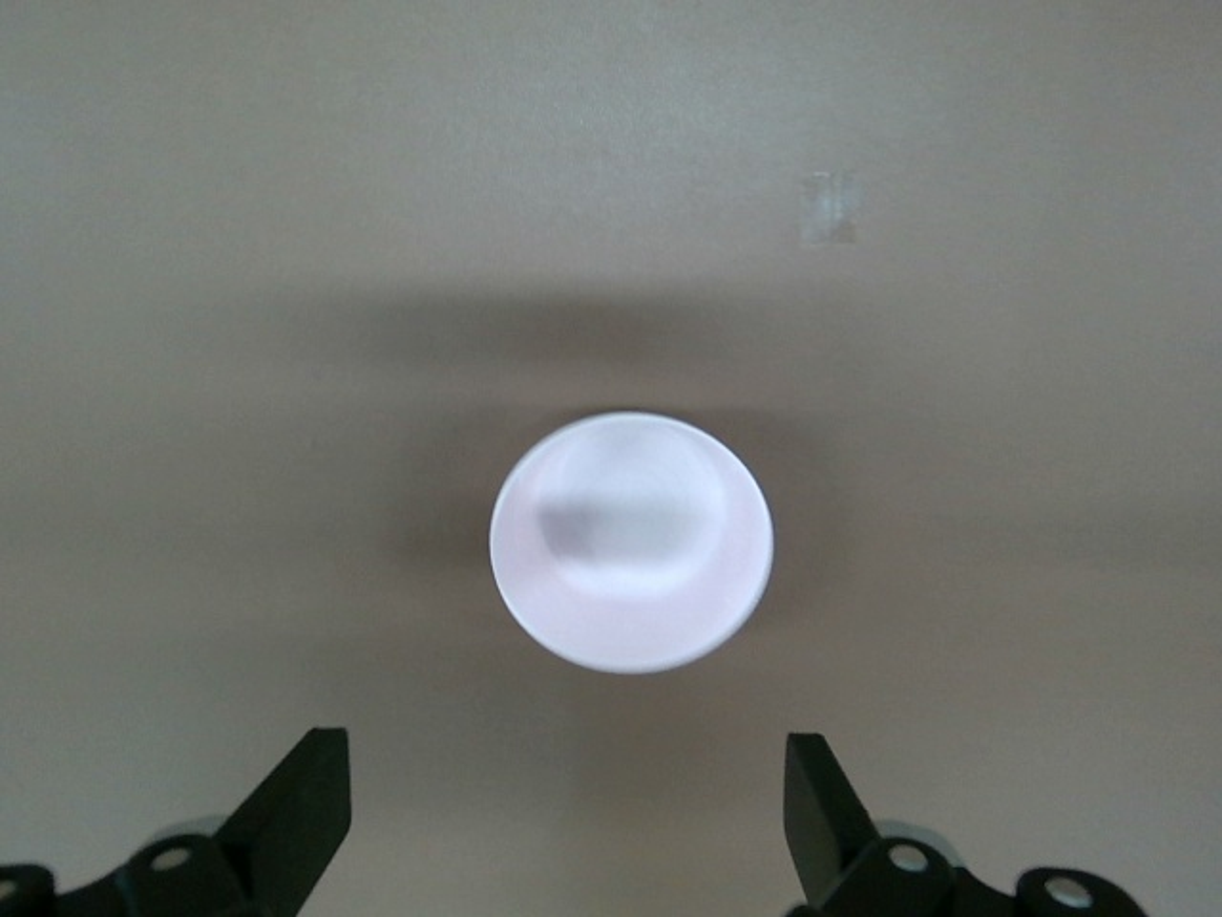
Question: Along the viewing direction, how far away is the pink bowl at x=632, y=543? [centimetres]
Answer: Depth: 36cm.

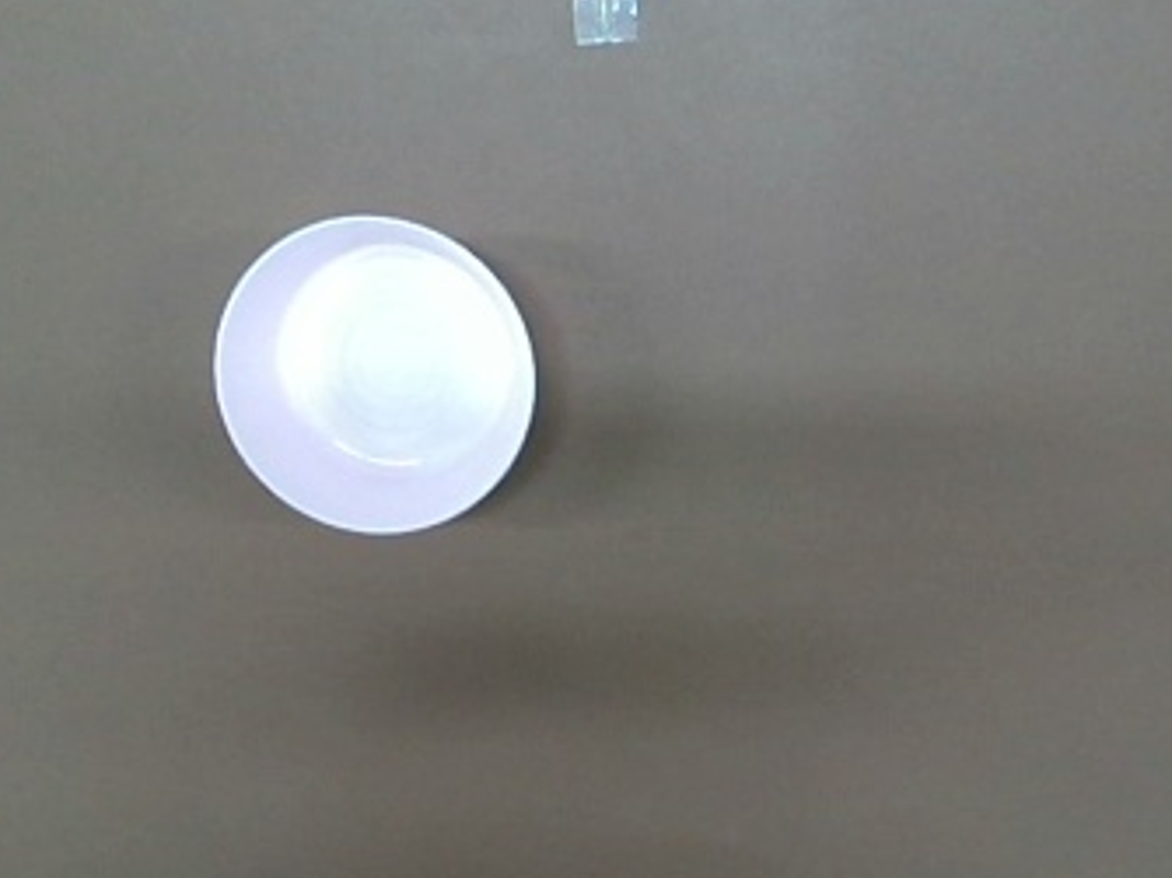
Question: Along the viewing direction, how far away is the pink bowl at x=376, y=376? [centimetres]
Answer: Depth: 55cm.

